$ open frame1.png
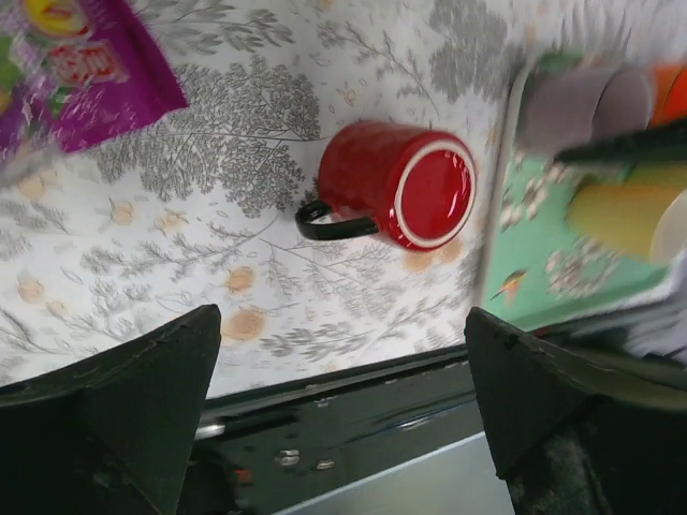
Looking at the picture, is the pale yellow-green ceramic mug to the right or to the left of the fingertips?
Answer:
right
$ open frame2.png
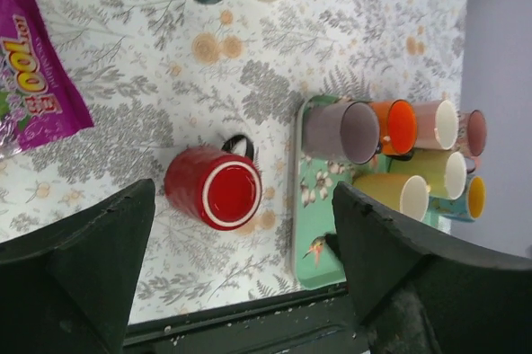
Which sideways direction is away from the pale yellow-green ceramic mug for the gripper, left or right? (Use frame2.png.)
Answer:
left
